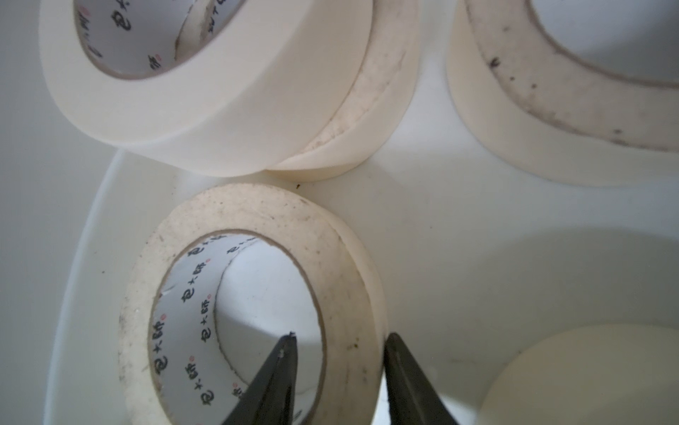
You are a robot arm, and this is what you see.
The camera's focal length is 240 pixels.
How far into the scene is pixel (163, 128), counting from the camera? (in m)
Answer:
Approx. 0.06 meters
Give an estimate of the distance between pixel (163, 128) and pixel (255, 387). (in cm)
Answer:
Approx. 7 centimeters
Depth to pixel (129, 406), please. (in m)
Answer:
Approx. 0.10 meters
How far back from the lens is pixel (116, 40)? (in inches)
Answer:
Approx. 3 inches
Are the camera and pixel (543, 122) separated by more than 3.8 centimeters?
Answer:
Yes
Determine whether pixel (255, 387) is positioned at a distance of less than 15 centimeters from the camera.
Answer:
Yes
